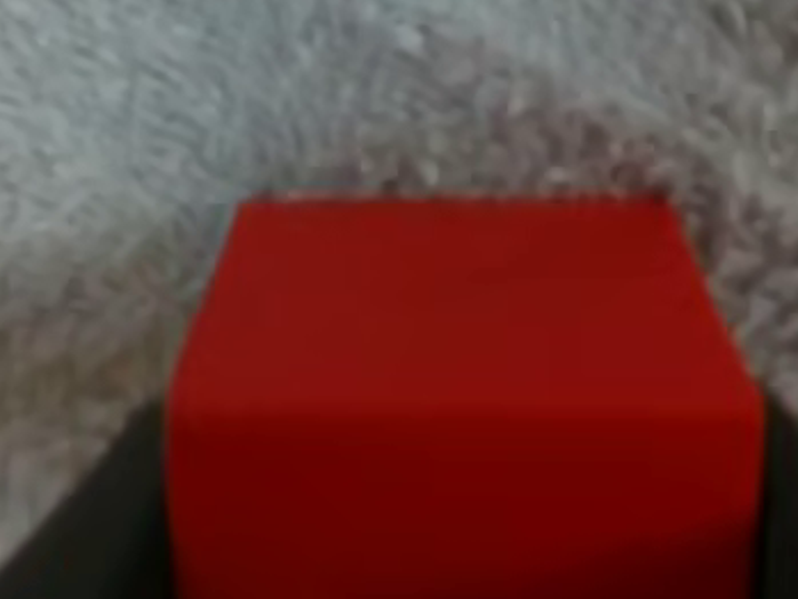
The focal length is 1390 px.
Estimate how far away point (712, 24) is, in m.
0.112
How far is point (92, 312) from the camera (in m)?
0.129
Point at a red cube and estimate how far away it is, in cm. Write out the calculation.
Position in the image: (465, 426)
Edges: (168, 440), (762, 440)
Size in the image = 762 - 168 = 594 px
Physical size: about 4.1 cm
Depth = focal length * physical size / size in the image = 1390 * 4.1 / 594 = 9.6 cm
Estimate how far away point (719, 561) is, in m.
0.098
